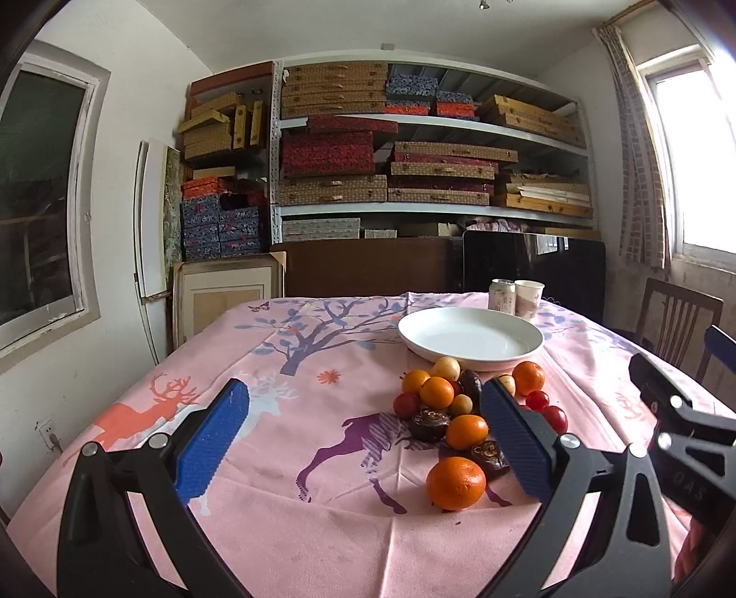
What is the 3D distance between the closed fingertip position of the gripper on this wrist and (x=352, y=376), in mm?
261

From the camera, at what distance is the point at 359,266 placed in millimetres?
1345

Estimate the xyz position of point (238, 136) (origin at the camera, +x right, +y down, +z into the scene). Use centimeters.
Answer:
(-69.8, -92.4, 126.0)

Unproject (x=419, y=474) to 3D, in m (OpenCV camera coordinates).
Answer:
(0.048, 0.148, 0.209)

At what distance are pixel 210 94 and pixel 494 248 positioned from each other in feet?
6.351

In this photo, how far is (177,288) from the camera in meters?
1.277

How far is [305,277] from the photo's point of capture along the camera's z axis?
135.0cm

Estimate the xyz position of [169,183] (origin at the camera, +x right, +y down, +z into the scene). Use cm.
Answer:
(-108.2, -66.9, 120.4)

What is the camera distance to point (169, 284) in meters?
1.315

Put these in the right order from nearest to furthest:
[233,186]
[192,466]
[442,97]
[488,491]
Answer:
1. [192,466]
2. [488,491]
3. [442,97]
4. [233,186]

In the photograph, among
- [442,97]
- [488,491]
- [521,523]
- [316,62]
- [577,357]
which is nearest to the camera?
[521,523]

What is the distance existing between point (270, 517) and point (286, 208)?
52.98 inches

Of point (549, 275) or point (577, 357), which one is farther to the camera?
point (549, 275)

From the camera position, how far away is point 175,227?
133.0cm

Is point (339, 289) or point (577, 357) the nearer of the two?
point (577, 357)

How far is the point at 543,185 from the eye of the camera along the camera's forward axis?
125.3cm

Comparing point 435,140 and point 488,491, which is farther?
point 435,140

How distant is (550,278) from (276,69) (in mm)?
1861

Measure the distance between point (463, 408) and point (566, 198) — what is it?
1.595 metres

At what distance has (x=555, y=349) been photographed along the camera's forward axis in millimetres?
417

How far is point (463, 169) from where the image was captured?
4.026 ft

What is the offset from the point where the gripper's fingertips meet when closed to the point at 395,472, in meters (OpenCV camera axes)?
(0.028, 0.113, 0.084)

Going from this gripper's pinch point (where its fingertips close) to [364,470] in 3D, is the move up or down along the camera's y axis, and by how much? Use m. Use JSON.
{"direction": "down", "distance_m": 0.112}

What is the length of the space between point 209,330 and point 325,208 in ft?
3.052

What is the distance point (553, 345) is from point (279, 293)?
114.3 centimetres

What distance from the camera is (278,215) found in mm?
1322

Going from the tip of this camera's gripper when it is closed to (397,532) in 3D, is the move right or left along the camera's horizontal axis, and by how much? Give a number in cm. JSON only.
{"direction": "right", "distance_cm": 2.4}
